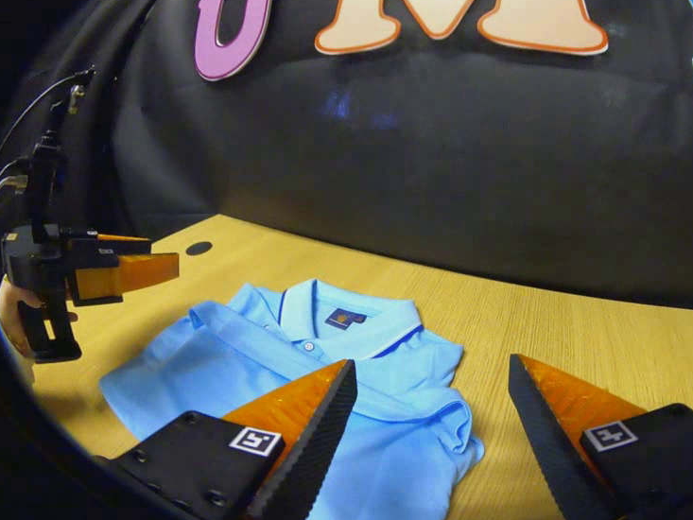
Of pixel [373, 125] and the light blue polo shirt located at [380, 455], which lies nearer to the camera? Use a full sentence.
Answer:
Of pixel [373, 125] and the light blue polo shirt located at [380, 455], the camera is closer to the light blue polo shirt located at [380, 455].
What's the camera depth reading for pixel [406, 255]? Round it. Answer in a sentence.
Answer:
The distance between the camera and pixel [406, 255] comes out to 45 centimetres.
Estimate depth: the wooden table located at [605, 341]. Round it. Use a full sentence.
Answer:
In camera coordinates, the wooden table located at [605, 341] has a depth of 23 centimetres.
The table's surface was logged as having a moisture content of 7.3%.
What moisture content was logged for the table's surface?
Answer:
7.3%
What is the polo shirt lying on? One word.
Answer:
Table
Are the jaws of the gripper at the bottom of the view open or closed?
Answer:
The jaws are open.
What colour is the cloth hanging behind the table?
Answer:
The cloth is black.
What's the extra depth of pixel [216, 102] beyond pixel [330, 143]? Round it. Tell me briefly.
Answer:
The extra depth of pixel [216, 102] over pixel [330, 143] is 6 centimetres.
